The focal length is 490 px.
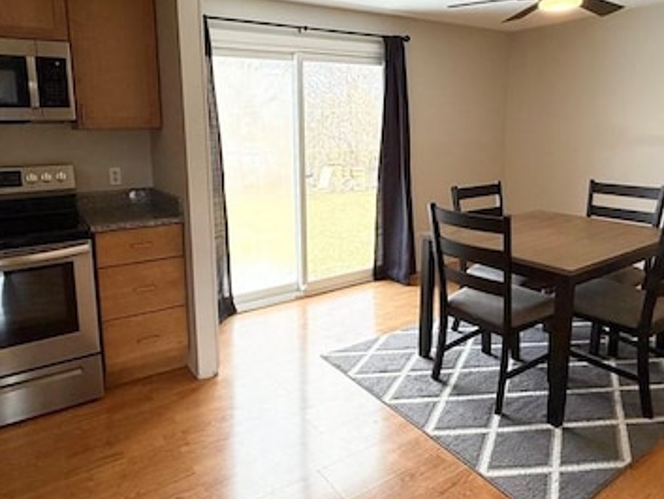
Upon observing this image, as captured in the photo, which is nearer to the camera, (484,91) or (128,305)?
(128,305)

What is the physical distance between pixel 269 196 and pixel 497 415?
2.15 m

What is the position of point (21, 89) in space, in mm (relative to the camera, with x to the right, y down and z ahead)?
(-1548, -807, 2307)

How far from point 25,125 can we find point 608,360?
3.61 meters

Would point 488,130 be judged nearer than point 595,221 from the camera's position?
No

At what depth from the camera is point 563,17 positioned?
4.05m

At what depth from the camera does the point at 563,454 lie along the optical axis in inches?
86.1

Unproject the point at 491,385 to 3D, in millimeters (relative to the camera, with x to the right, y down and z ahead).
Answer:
(834, 685, 2688)

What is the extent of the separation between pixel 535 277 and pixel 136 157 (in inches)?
94.3

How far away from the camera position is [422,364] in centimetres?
290

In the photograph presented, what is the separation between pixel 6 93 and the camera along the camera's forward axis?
7.49ft

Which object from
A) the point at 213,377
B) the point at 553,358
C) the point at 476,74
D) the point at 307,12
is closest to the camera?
the point at 553,358

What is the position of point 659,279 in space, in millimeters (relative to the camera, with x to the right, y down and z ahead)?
(1426, 112, 2199)

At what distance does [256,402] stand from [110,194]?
5.04 feet

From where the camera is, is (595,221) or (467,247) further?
(595,221)

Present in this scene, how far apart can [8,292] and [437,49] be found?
376 centimetres

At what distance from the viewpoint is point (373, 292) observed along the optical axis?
4115mm

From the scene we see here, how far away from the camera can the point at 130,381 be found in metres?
2.74

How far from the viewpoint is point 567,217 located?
10.3 feet

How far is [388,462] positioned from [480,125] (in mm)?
3586

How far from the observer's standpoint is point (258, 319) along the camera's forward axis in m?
3.62

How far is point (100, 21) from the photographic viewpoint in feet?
8.08

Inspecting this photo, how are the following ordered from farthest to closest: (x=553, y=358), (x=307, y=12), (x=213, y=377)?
(x=307, y=12)
(x=213, y=377)
(x=553, y=358)
